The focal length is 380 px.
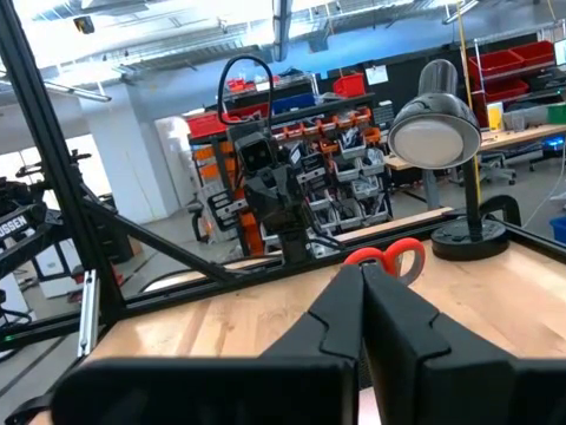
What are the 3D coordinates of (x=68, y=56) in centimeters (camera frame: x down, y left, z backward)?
(-174.5, 237.6, -449.7)

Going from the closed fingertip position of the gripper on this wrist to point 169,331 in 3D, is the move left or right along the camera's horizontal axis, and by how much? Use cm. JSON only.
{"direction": "left", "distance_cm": 20.1}

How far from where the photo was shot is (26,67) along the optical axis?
63.9cm

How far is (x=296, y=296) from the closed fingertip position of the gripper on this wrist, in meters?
0.532

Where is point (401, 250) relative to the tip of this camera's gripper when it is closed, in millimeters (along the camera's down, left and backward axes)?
(10, -70, -178)

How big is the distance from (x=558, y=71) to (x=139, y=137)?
482.1cm

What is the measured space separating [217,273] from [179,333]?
0.149m

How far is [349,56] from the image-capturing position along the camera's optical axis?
4.767 m

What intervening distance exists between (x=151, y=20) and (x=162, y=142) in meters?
1.444

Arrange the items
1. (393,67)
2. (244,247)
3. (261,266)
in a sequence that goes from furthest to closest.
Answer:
(393,67), (244,247), (261,266)

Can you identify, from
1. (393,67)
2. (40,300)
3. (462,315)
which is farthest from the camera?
(393,67)

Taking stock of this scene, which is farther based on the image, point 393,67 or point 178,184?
point 178,184

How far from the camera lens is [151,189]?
502.2 cm

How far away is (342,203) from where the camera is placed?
7.623ft

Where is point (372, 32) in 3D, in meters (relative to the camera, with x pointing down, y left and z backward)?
(-2.273, -1.127, -4.727)

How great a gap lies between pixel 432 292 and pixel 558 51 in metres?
4.562

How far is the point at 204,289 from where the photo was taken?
2.387 ft

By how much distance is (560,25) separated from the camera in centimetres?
417.6

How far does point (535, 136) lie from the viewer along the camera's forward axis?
2.138 m

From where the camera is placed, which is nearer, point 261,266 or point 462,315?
point 462,315

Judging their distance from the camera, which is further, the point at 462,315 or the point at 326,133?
the point at 326,133

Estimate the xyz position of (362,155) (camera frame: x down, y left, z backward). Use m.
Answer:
(-0.334, -0.467, -2.199)

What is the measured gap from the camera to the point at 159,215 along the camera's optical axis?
505.6 cm

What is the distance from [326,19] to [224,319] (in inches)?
187.01

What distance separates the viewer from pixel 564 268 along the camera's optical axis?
477mm

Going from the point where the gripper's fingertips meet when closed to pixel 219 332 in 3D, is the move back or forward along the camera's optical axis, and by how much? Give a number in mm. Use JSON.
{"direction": "forward", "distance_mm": 471}

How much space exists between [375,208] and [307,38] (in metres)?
3.274
